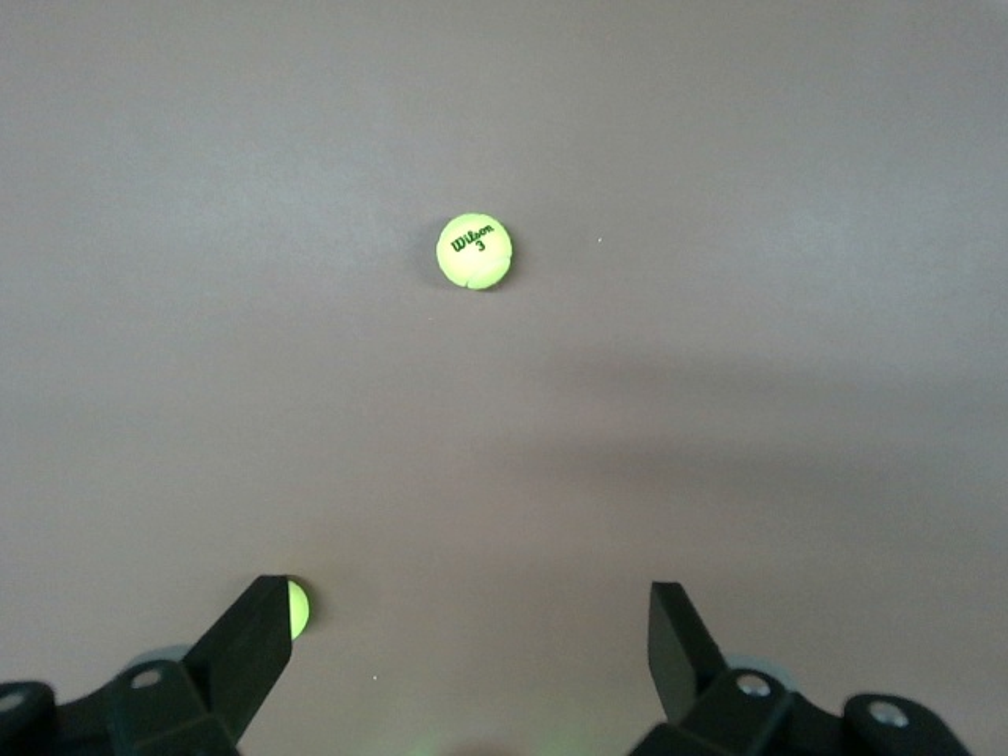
From the camera, how far is the yellow-green tennis ball near 474,244? (in centimetres) Just the number.
54.1

Judging by the image, how wide do you think the yellow-green tennis ball near 474,244 is? (in centimetres) Just the number.
6.7

